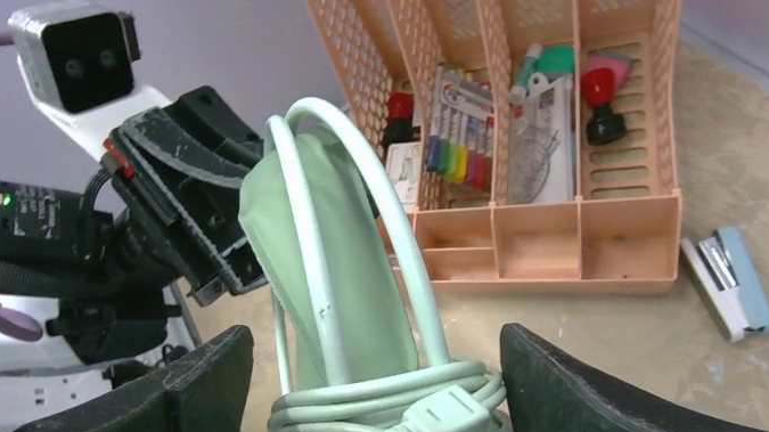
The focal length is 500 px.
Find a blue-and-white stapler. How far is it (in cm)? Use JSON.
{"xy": [718, 262], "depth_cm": 45.6}
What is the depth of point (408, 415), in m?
0.109
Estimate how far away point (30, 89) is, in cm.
23.7
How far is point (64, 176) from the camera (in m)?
0.629
